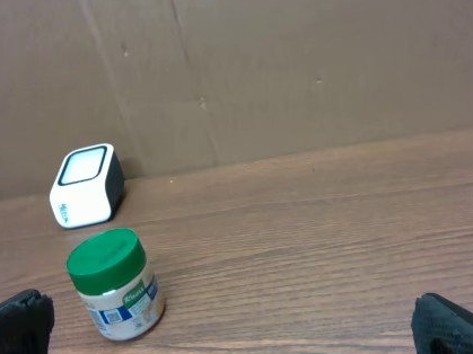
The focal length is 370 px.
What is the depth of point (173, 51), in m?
0.578
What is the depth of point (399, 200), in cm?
43.6
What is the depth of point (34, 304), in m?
0.088
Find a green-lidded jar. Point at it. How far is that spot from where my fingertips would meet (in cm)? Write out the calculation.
Where the fingertips would meet: at (238, 310), depth ≈ 9.5 cm
Green-lidded jar: at (108, 267), depth ≈ 30.2 cm
Ahead = object depth - fingertip depth = 30.2 - 9.5 = 20.7 cm
Right of the fingertips ≈ -10.8 cm
Down from the fingertips ≈ 4.1 cm
Distance = sqrt(ahead^2 + right^2 + down^2) = sqrt(20.7^2 + (-10.8)^2 + 4.1^2) = 23.7 cm
